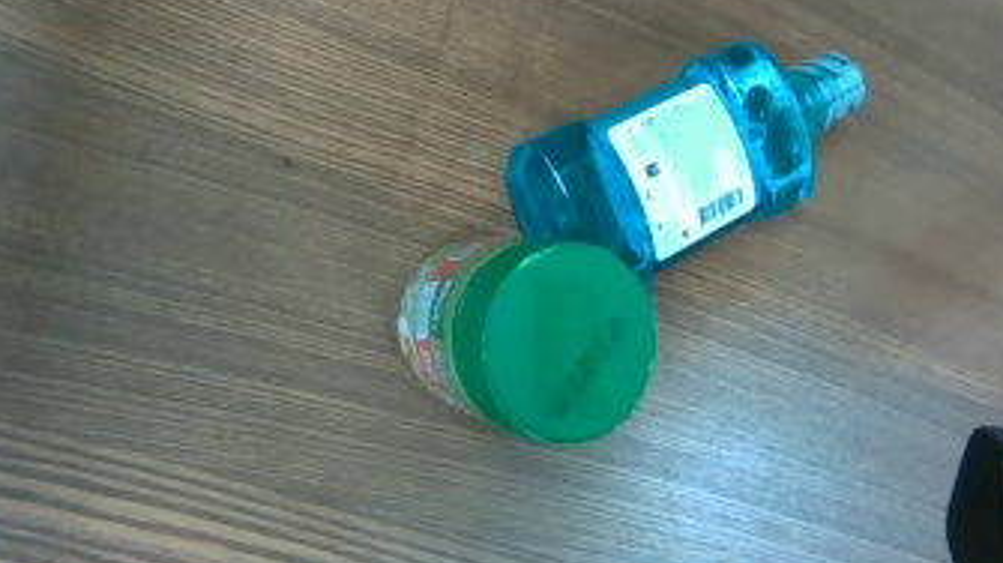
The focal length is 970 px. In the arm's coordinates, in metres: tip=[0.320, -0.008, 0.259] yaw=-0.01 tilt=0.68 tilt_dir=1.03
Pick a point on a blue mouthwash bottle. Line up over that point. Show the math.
Blue mouthwash bottle: pixel (684, 166)
Spot straight below the gripper: (173, 315)
Gap right in the picture ≈ 0.194 m
Gap up in the picture ≈ 0.060 m
Picture right, in the arm's axes = (cos(yaw), sin(yaw)) = (cos(-0.01), sin(-0.01)) = (1.000, -0.010)
Picture up, in the arm's axes = (-sin(yaw), cos(yaw)) = (0.010, 1.000)
Move = gap right · picture right + gap up · picture up = 0.194 · (1.000, -0.010) + 0.060 · (0.010, 1.000) = (0.195, 0.058) m
Goal = tip + move = (0.320, -0.008) + (0.195, 0.058) = (0.515, 0.050) m
Distance to move = √(0.195² + 0.058²) = 0.203 m
Lined up already (within 0.02 m)? 0.203 ≥ 0.02, so no
